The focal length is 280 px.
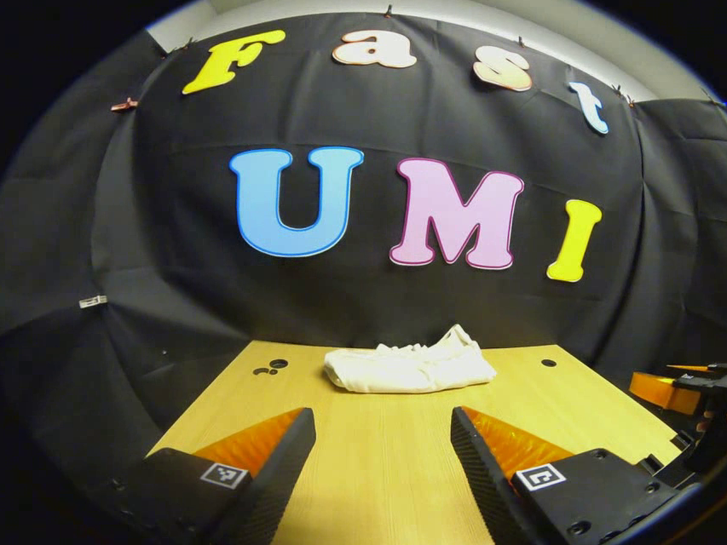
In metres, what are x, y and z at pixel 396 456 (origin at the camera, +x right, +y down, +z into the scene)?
(0.052, 0.370, 0.377)

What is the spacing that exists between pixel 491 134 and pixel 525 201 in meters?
0.239

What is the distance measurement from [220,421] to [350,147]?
0.789 metres

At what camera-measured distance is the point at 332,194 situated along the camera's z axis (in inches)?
25.94

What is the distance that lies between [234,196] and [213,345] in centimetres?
52.8

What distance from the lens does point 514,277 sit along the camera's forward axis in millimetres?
729

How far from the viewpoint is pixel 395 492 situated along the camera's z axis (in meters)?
0.287

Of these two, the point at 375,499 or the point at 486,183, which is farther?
the point at 486,183

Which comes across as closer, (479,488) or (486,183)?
(479,488)

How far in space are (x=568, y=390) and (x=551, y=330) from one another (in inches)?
12.71

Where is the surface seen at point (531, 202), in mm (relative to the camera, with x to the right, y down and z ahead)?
(474, -241, 654)

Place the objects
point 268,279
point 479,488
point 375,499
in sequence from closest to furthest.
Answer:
point 479,488
point 375,499
point 268,279

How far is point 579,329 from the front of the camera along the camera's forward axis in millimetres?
779

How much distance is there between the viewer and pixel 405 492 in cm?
28.6

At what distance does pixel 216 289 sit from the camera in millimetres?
740

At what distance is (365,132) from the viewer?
62.4 centimetres

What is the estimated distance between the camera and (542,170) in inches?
24.27

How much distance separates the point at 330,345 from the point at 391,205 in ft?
1.674

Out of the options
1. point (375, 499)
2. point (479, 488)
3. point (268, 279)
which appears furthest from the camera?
point (268, 279)

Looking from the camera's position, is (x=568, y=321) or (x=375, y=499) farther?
(x=568, y=321)

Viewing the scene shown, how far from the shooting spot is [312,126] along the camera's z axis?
0.613 metres

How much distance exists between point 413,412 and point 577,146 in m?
0.985

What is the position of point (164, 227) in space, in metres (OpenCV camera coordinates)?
(-0.615, -0.169, 0.666)
